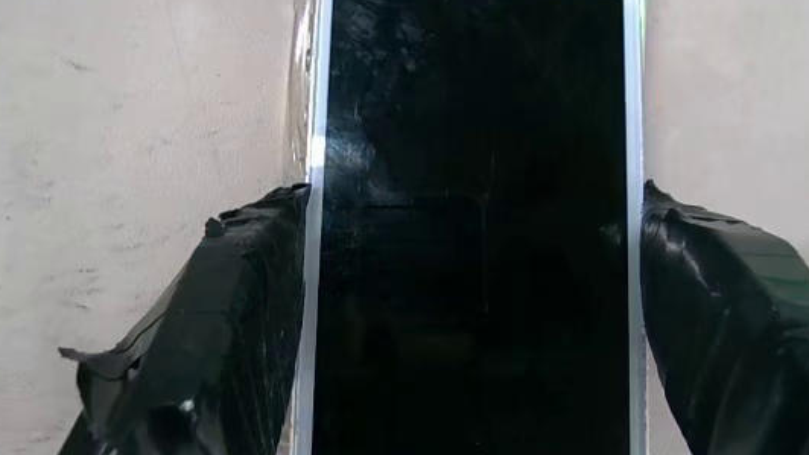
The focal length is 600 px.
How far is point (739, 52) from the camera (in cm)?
11.8
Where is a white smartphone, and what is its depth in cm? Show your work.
Location: (470, 394)
Opposite edges: (309, 217), (639, 217)
Apparent size = 639 - 309 = 330 px
Actual size: about 5.4 cm
Distance = focal length * actual size / apparent size = 600 * 5.4 / 330 = 9.8 cm
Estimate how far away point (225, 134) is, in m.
0.111
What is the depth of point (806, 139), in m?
0.116
